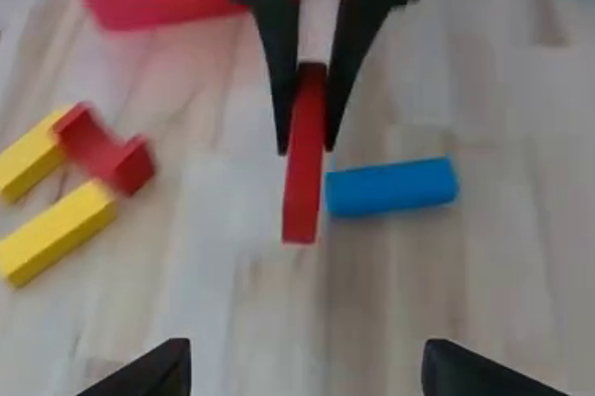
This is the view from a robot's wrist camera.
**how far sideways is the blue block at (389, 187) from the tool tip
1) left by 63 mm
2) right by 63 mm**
2

